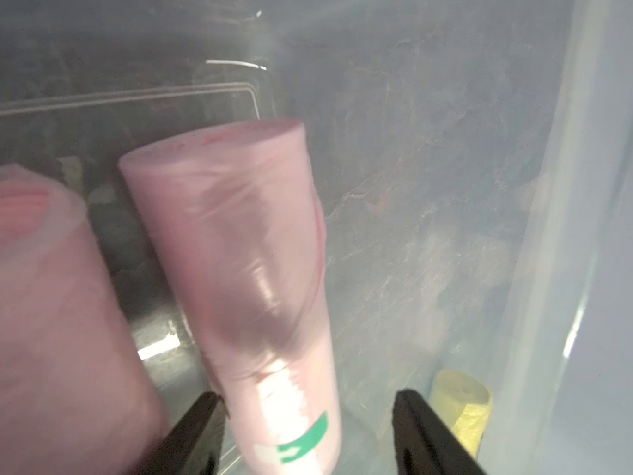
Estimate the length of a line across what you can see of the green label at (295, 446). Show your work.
True span ≈ 2.0 cm
Edges: (279, 459), (327, 424)
Apparent span = √((327 - 279)² + (459 - 424)²) = 59 px
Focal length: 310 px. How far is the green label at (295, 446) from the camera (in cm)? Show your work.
Depth = focal length · true span / apparent span = 310 · 2.0 / 59 = 10.5 cm
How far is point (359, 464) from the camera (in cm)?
24.6
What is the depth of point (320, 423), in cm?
11.4
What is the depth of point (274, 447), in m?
0.106
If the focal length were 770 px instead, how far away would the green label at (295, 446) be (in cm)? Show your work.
Depth = focal length · true span / apparent span = 770 · 2.0 / 59 = 26.1 cm
